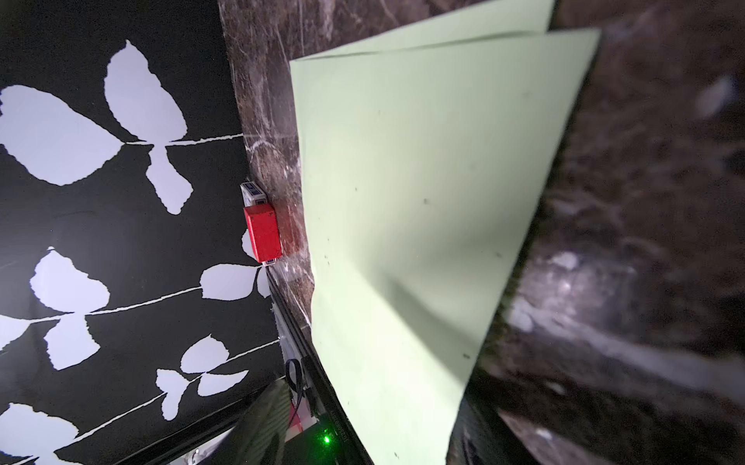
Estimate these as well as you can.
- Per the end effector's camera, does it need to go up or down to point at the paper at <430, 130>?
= up
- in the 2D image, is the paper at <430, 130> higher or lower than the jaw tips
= higher
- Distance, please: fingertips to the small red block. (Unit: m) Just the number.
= 0.242
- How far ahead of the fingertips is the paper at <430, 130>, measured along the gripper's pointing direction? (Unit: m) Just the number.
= 0.021
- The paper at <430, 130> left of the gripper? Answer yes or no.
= no
